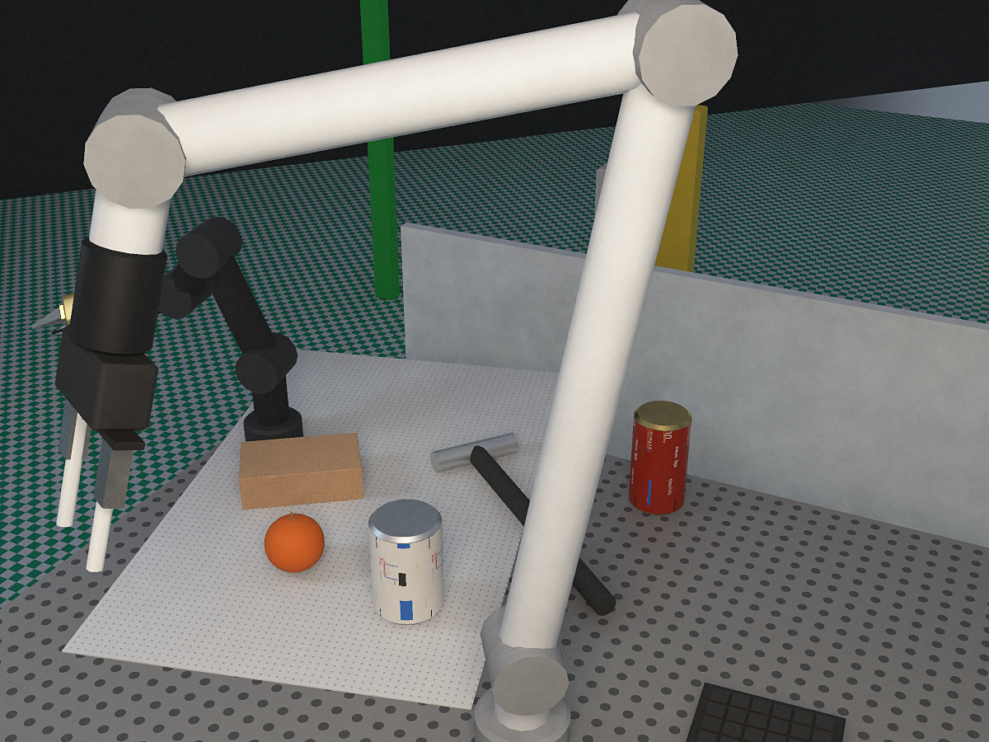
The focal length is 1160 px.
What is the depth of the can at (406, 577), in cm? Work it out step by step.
True size ≈ 12.6 cm
Edges: (404, 500), (408, 624)
Size in the image = √((408 − 404)² + (624 − 500)²) = 124 px
Depth = focal length × true size ÷ size in the image = 1160 × 12.6 ÷ 124 = 117.9 cm
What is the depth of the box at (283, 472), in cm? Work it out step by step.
True size ≈ 14.1 cm
Edges: (239, 476), (361, 466)
Size in the image = √((361 − 239)² + (476 − 466)²) = 122 px
Depth = focal length × true size ÷ size in the image = 1160 × 14.1 ÷ 122 = 134.1 cm
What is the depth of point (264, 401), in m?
1.45
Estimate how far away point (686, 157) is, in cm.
251.8
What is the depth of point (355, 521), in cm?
134.2
